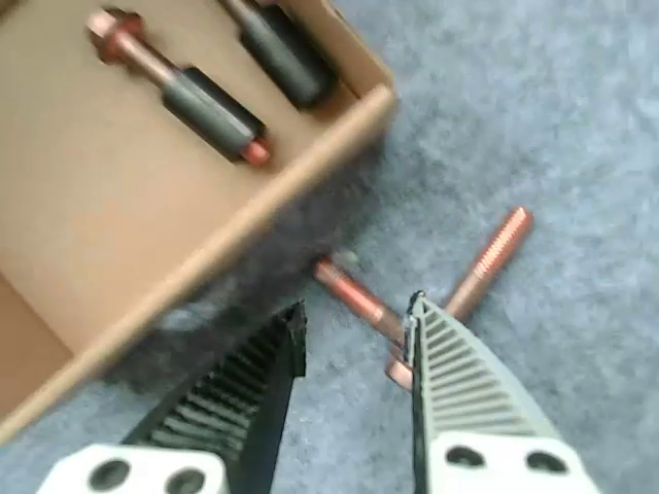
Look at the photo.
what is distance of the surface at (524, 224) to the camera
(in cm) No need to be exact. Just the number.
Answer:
17
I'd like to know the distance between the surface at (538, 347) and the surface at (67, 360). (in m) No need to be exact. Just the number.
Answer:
0.18
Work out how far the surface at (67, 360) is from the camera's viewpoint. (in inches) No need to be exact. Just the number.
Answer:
7
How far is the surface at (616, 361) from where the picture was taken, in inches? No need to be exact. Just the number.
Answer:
7
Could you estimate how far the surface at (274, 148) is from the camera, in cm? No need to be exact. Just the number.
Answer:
17
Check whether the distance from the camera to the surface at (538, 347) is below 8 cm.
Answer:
no
